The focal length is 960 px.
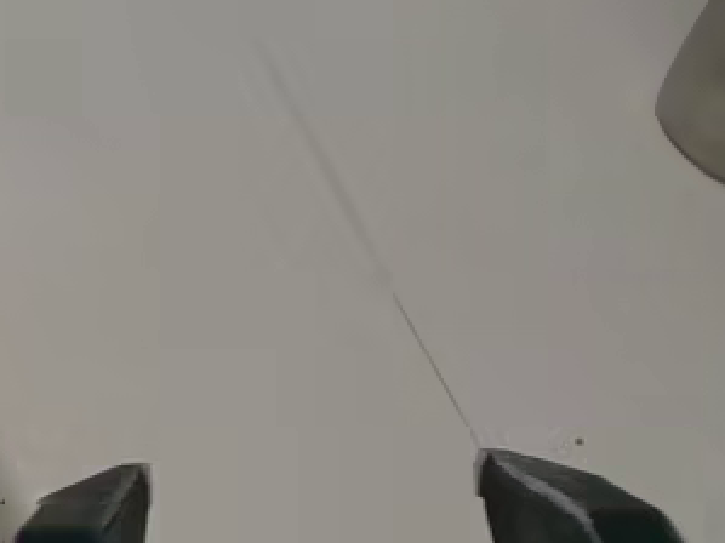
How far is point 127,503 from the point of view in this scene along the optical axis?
0.085 m

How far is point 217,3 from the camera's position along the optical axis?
36.0 centimetres

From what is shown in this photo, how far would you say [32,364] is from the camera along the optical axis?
24.1 centimetres

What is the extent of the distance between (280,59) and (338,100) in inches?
1.06

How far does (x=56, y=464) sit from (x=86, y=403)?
0.020 metres

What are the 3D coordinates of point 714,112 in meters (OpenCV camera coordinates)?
(0.118, -0.053, 0.354)

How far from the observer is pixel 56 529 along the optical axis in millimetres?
74

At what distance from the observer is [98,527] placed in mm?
75

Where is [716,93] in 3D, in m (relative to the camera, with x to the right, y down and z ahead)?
(0.118, -0.059, 0.352)

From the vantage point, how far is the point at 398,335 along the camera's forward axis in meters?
0.282

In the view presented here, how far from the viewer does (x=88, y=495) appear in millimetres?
87

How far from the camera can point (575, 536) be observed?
78 millimetres

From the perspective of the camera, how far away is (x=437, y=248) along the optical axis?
1.009ft

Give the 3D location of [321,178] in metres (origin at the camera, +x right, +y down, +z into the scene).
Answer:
(-0.014, -0.029, 0.314)
